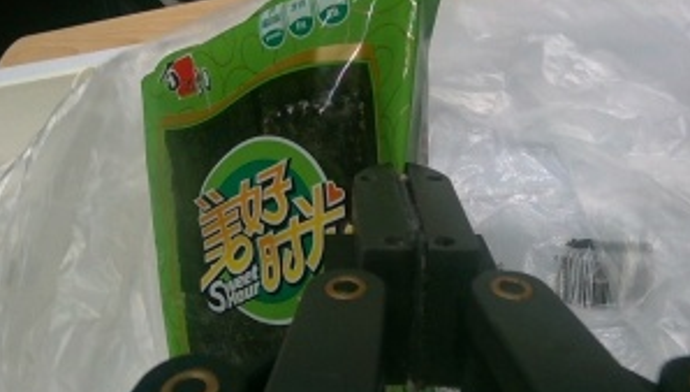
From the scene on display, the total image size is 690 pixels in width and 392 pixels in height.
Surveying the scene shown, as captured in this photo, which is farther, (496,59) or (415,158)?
(496,59)

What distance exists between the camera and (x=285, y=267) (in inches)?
5.44

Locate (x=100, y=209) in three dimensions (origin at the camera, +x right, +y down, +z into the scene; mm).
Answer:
(-100, 6, 207)

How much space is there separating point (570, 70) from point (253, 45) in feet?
0.464

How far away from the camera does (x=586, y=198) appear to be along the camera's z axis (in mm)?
203

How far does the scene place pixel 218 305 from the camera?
0.157 m

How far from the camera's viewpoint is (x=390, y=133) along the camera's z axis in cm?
11.9

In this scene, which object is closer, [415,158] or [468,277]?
[468,277]

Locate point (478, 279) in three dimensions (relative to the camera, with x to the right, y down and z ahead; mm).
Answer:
(19, 12, 73)

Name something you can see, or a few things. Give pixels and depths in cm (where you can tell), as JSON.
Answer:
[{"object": "clear bag", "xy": [665, 133]}, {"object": "green packet", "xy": [274, 189], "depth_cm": 14.1}]

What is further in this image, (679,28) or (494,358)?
(679,28)

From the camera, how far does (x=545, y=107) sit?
22.0 cm

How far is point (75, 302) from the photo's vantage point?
0.199m

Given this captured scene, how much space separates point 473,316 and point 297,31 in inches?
3.62

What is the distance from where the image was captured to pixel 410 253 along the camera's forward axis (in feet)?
0.261

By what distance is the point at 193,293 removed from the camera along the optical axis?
165 millimetres

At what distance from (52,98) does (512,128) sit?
0.274m
